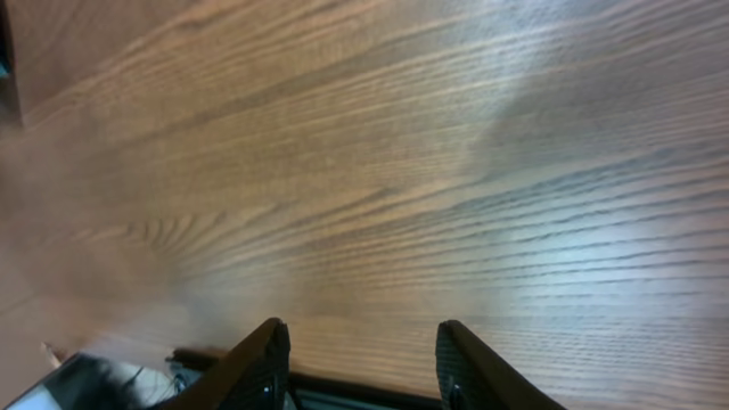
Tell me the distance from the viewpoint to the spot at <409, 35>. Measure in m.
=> Looks like 0.216 metres.
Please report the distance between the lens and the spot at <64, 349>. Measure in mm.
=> That's 784 millimetres.
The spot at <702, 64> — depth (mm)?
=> Approximately 165 millimetres.
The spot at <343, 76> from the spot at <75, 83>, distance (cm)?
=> The distance is about 31.7 centimetres.
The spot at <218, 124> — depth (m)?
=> It's roughly 0.313 metres from the lens.
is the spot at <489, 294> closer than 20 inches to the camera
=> yes
